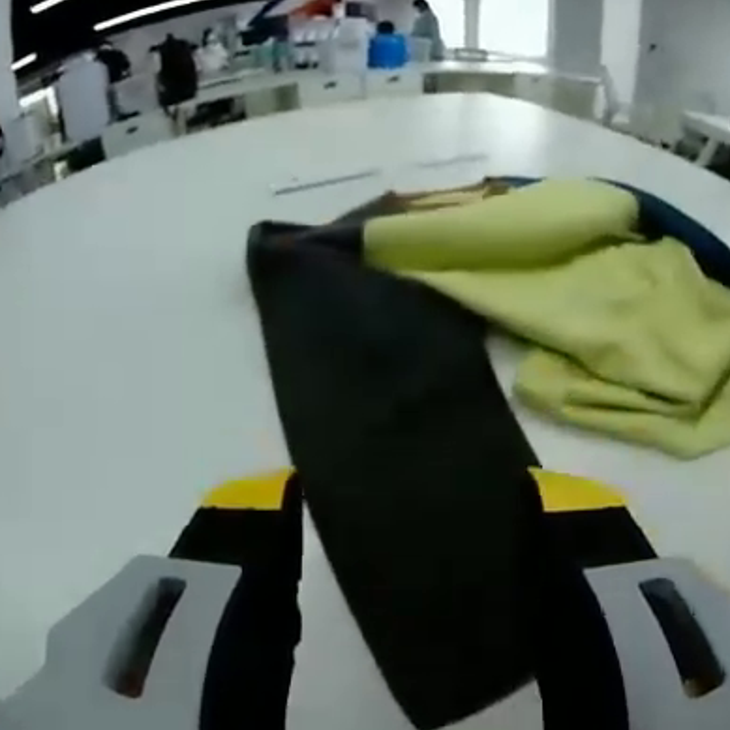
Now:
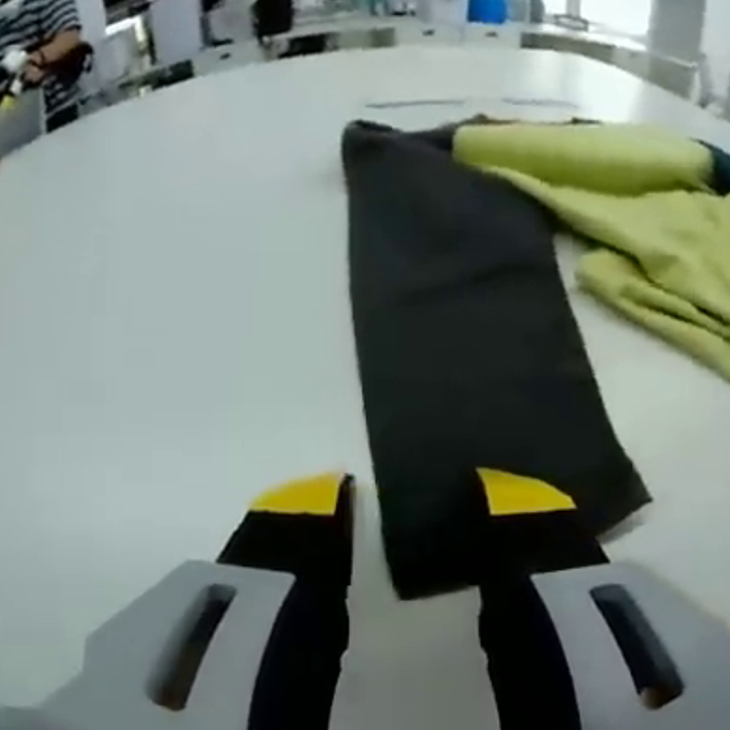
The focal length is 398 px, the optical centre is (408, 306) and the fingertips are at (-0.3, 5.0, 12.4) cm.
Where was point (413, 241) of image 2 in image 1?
[336, 376]
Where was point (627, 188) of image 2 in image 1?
[553, 258]
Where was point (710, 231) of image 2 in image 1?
[646, 293]
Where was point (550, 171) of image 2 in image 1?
[470, 260]
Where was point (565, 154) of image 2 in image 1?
[483, 237]
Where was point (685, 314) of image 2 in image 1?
[633, 404]
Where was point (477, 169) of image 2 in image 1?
[392, 275]
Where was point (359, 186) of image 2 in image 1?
[271, 312]
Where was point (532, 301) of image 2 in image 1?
[471, 433]
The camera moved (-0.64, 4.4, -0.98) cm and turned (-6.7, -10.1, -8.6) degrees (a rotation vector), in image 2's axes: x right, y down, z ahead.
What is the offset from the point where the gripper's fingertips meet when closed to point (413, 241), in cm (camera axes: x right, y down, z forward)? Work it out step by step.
Same point in image 1: (336, 376)
Lens distortion: small
Without the rotation = (336, 376) rotated by (6.7, 10.1, 8.6) degrees = (401, 322)
Parallax in y = 322 − 241 = 81 px
Pixels from centre = 322 − 306 = 16 px
Depth = (focal length × move down − pixels from centre × move ahead) / parallax = (398 × 4.4 − 16 × (-0.98)) / 81 = (1751.2 − (-15.68)) / 81 = 1766.88 / 81 = 21.8 cm
Right of the camera = (x − centre x) × depth / focal length = (413 − 408) × 21.8 / 398 = 0.3 cm
Down from the camera = (y − centre y) × depth / focal length = (241 − 306) × 21.8 / 398 = -3.6 cm
Offset = (right, down, depth) − fingertips = (0.3, -3.6, 21.8) − (-0.3, 5.0, 12.4) = (0.6, -8.6, 9.4) cm
Would closing now pinch that exact spot? no
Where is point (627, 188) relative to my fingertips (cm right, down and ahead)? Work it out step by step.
Same point in image 1: (553, 258)
Lens distortion: too large to triangulate
Estimated depth ≈ 26.1 cm
Right of the camera ≈ 16.7 cm
Down from the camera ≈ -9.0 cm
Offset = (right, down, depth) − fingertips = (16.7, -9.0, 26.1) − (-0.3, 5.0, 12.4) = (17.0, -14.0, 13.7) cm
Would closing now pinch that exact spot? no
